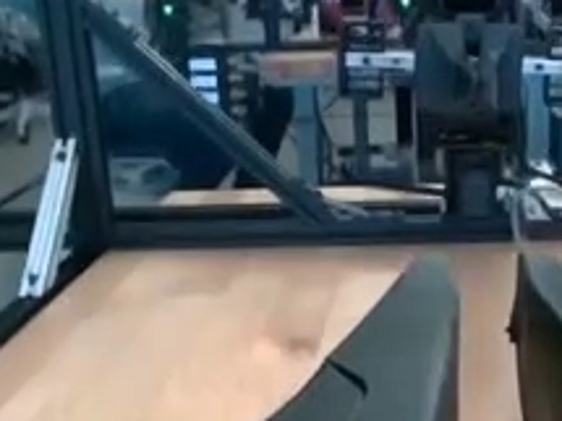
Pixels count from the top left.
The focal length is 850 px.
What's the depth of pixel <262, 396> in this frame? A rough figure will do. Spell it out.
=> Five hundred thirty-five millimetres.
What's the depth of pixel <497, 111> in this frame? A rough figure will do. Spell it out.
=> Five hundred eighty millimetres.
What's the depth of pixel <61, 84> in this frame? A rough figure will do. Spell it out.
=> Seven hundred eighty-eight millimetres.
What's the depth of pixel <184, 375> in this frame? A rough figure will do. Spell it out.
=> Five hundred seventy-two millimetres.
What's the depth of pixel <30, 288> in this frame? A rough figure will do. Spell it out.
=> Seven hundred twenty-five millimetres.
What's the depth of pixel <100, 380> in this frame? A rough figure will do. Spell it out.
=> Five hundred seventy-seven millimetres.
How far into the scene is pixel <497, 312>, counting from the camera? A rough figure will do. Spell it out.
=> Six hundred fourteen millimetres.
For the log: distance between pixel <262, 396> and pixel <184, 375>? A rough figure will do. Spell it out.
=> Sixty-three millimetres.
